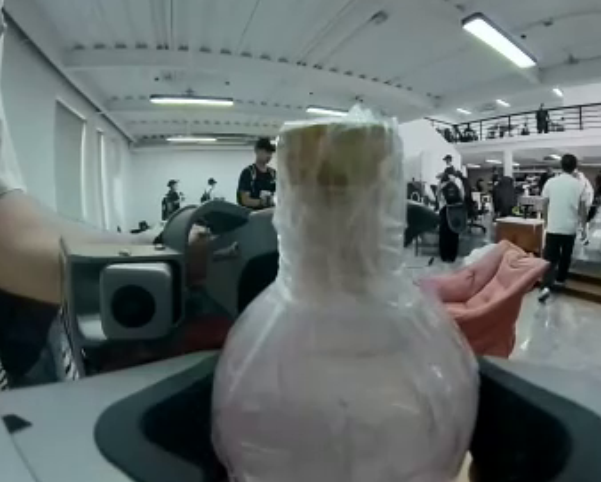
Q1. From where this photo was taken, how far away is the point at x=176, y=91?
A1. 4.09 metres

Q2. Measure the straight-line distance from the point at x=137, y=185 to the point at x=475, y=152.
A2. 7.08 metres

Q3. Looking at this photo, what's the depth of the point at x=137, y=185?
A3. 5.56 metres

